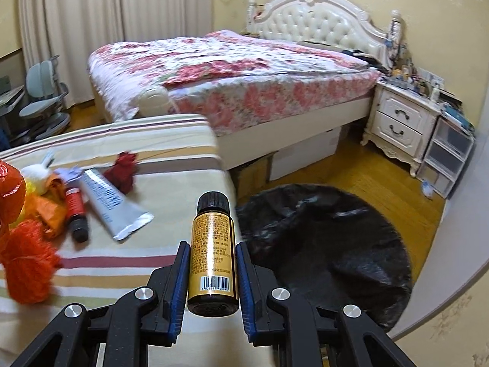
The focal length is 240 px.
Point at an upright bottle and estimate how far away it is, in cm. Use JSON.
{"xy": [212, 250], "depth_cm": 10.8}
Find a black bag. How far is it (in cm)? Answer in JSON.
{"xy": [339, 246], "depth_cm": 35.9}
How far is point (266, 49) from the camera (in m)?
1.393
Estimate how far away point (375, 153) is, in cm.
151.6
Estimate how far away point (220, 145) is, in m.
0.862
